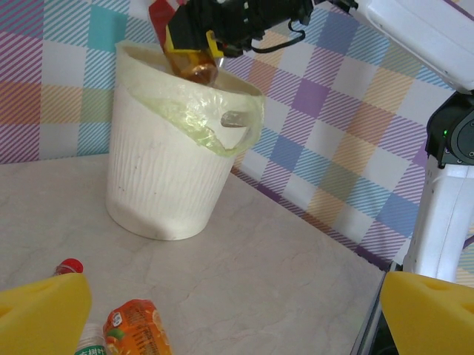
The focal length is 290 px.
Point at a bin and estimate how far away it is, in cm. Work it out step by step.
Position in the image: (156, 186)
Opposite edges: (110, 138), (248, 148)
Apparent size = √((248 − 110)² + (148 − 138)²) = 138 px
True size ≈ 23.5 cm
Depth = focal length × true size / apparent size = 290 × 23.5 / 138 = 49.4 cm
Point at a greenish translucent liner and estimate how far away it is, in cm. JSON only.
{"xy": [189, 111], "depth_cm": 41.4}
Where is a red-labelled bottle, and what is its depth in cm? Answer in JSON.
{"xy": [194, 62], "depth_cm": 41.9}
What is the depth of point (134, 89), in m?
0.411
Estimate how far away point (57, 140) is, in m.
0.674
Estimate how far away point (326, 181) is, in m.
0.833
